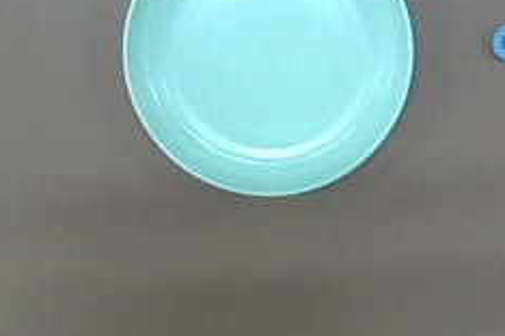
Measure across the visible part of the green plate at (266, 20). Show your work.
Actual size: about 19.6 cm
Edge pixels: (124, 51), (413, 51)
Size in pixels = 413 - 124 = 289 px
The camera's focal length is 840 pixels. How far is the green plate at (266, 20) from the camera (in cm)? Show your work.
Distance from the camera = focal length * actual size / size in pixels = 840 * 19.6 / 289 = 57.0 cm
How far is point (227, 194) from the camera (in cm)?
60.6
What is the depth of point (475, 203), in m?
0.608
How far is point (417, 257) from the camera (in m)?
0.614
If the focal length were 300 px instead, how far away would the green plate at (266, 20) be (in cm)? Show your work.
Distance from the camera = focal length * actual size / size in pixels = 300 * 19.6 / 289 = 20.3 cm
